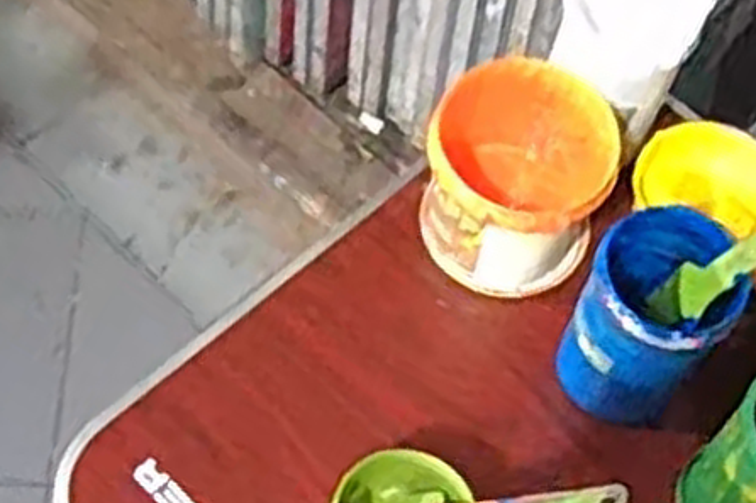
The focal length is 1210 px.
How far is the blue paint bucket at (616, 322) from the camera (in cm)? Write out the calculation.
Edges: (707, 216), (589, 414)
Actual size: about 16.0 cm
Apparent size = sqrt((707 - 589)^2 + (414 - 216)^2) = 230 px
Depth = focal length * actual size / apparent size = 1210 * 16.0 / 230 = 84.2 cm
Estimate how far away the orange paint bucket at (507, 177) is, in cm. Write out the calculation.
Edges: (516, 56), (516, 299)
Actual size: about 17.8 cm
Apparent size = 299 - 56 = 243 px
Depth = focal length * actual size / apparent size = 1210 * 17.8 / 243 = 88.6 cm
